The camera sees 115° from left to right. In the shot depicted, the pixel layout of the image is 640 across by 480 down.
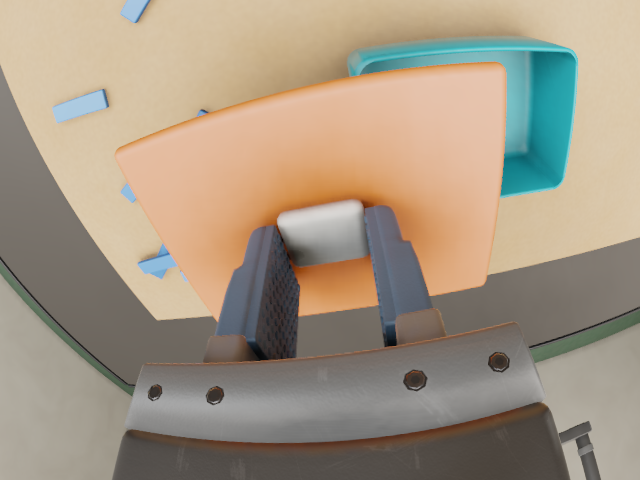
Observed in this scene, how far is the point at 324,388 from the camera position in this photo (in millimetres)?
60

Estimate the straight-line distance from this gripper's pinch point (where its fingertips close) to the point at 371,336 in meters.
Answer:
0.304

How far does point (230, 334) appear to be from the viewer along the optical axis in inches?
3.30

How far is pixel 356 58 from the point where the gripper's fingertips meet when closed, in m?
0.107

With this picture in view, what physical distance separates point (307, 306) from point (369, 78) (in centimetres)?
11.4

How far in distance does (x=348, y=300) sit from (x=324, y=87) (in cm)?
10.4

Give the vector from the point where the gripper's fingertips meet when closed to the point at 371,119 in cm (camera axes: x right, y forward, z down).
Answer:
(1.4, -3.0, -4.5)

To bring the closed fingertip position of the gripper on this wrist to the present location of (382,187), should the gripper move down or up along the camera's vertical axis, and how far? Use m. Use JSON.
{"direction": "up", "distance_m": 0.025}

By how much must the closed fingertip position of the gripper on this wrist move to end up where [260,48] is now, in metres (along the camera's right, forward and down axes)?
(-0.042, 0.049, -0.130)

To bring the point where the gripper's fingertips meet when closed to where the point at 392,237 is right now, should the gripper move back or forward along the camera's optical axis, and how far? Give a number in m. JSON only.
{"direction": "back", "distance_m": 0.031}

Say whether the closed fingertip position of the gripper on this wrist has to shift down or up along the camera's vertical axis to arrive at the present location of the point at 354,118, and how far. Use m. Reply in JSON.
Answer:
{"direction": "up", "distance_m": 0.046}

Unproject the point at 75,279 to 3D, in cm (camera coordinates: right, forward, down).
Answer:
(-33.2, 34.4, 5.4)

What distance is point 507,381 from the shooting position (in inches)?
1.99

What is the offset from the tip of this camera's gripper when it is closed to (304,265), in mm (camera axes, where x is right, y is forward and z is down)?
(-10, 3, 6)

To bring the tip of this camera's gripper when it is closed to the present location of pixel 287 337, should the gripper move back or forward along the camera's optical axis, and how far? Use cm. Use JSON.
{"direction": "back", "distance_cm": 2.0}

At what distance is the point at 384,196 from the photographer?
4.77 inches

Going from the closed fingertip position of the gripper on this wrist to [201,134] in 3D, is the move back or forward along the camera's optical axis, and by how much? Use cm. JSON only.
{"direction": "back", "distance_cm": 2.7}

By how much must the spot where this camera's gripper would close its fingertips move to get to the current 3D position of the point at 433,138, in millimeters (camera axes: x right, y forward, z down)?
(37, -26, -41)

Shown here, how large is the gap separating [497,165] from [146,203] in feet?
0.477

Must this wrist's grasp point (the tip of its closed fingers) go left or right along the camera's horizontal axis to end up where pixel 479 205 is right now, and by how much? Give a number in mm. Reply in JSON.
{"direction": "right", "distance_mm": 63}
